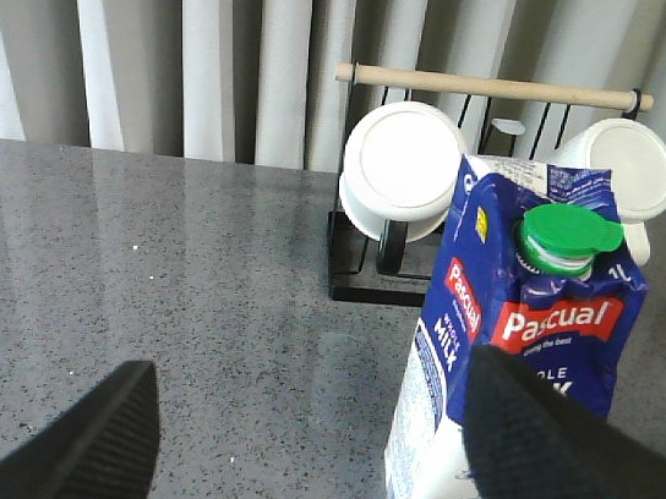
the milk seen at (523, 328) distance from viewpoint: 22.3cm
the spot at pixel (294, 429) z distance from camera: 38.0cm
the spot at pixel (55, 88) → the milk seen at (523, 328) length: 63.1cm
greater camera distance (the spot at pixel (48, 376), the spot at pixel (604, 218)): The spot at pixel (48, 376)
range the spot at pixel (252, 372) to the spot at pixel (283, 102): 35.2cm
the spot at pixel (283, 102) z-depth: 66.6cm
